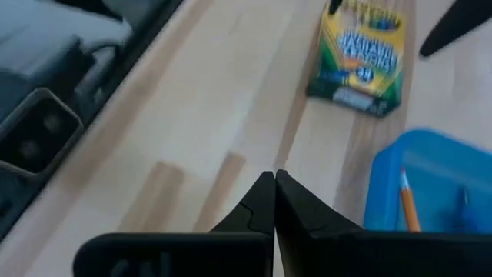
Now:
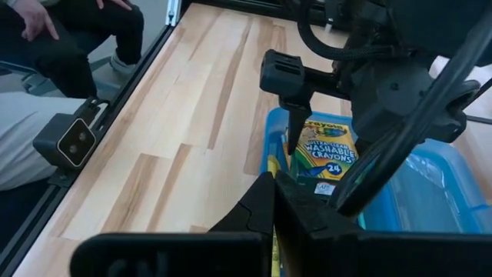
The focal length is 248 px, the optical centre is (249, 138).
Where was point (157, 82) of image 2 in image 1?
[202, 24]
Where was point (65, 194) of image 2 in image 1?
[17, 220]
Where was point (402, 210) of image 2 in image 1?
out of view
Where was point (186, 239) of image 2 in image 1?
on the gripper
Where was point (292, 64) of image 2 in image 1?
moved
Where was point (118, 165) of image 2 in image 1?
[117, 177]
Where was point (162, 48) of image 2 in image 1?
out of view
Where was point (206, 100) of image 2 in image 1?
[279, 74]
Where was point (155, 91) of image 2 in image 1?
[196, 41]
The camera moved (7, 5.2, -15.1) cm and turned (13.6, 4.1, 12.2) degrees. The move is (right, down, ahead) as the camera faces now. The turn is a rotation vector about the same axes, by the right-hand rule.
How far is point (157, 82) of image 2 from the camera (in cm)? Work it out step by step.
In image 1: (202, 24)
Lens distortion: small
Corrected for the turn = (202, 24) rotated by (-13.6, -4.1, -12.2) degrees = (171, 101)
Disparity in y = 101 − 82 = 19 px
Pixels from centre = 101 − 138 = -37 px
Depth = (focal length × move down − pixels from centre × move ahead) / disparity = (248 × 5.2 − (-37) × (-15.1)) / 19 = (1289.6 − 558.7) / 19 = 730.9 / 19 = 38.5 cm
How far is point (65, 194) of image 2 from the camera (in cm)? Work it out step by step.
In image 1: (17, 220)
Lens distortion: small
Corrected for the turn = (17, 220) rotated by (-13.6, -4.1, -12.2) degrees = (-24, 367)
Disparity in y = 367 − 194 = 173 px
Pixels from centre = 367 − 138 = 229 px
Depth = (focal length × move down − pixels from centre × move ahead) / disparity = (248 × 5.2 − 229 × (-15.1)) / 173 = (1289.6 − (-3457.9)) / 173 = 4747.5 / 173 = 27.4 cm
